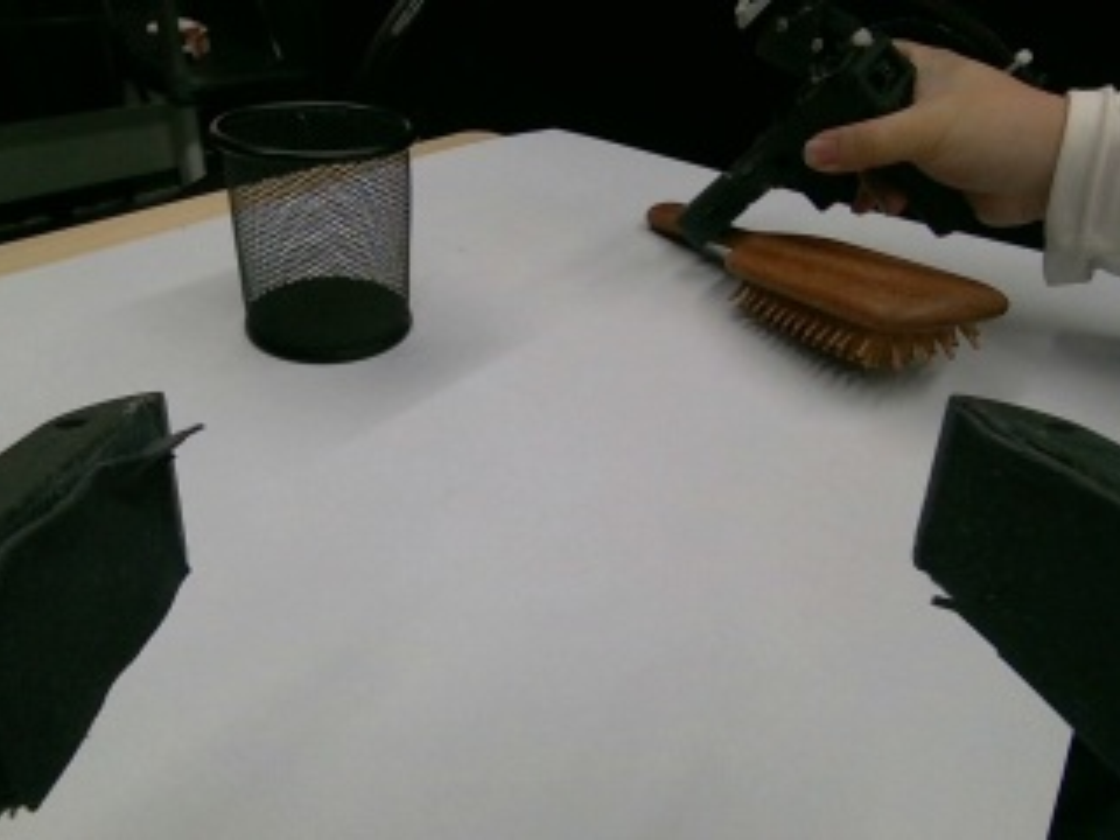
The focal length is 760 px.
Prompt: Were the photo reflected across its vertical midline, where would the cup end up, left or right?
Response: right

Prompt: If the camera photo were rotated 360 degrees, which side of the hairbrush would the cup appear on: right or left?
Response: left

